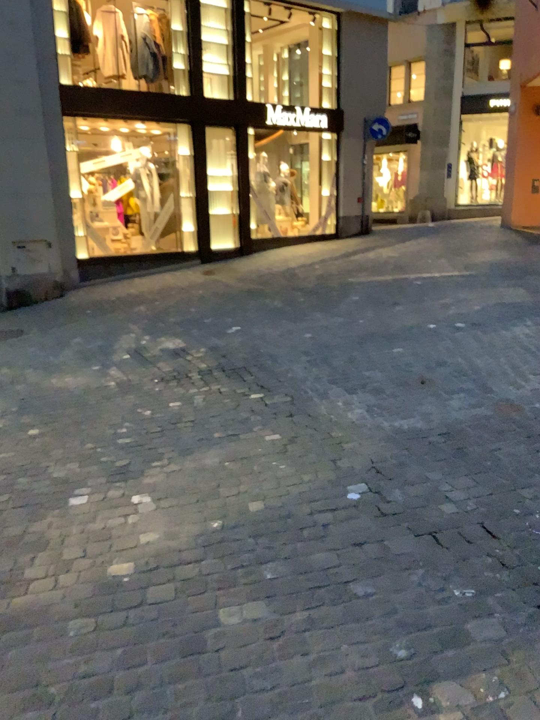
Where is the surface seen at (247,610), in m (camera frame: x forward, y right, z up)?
(2.04, -0.07, -0.88)

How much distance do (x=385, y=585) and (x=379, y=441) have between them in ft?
4.37

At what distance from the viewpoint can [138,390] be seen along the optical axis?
4.83 meters

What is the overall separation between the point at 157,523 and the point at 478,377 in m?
2.59

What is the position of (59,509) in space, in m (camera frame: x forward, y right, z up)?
(2.92, -1.02, -0.77)

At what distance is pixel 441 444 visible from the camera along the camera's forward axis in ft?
10.6

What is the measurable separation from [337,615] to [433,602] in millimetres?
322

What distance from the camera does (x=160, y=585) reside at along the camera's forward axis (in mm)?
2225

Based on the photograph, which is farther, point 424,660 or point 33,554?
point 33,554

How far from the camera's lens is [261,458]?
333cm

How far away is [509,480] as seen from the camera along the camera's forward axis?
9.07ft

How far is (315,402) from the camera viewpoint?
4.14m

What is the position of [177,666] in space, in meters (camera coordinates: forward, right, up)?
(1.82, -0.28, -0.95)

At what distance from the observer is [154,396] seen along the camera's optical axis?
4.65 m

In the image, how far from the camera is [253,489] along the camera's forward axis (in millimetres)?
2957

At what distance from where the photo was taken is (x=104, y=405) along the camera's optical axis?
4.58 m

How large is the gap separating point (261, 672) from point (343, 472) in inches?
53.9

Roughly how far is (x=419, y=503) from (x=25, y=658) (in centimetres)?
164

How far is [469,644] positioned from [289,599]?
0.60 metres
